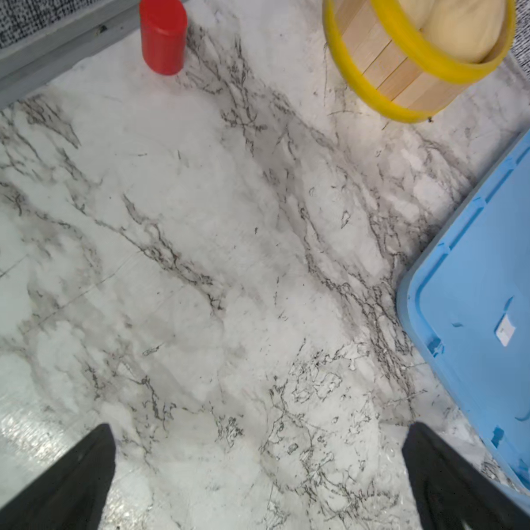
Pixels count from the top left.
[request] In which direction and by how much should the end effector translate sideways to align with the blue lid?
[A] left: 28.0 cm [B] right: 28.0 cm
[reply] B
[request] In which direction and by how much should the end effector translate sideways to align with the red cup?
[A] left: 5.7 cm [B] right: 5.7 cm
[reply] A
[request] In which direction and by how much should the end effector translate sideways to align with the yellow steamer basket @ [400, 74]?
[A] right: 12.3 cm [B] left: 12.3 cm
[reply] A
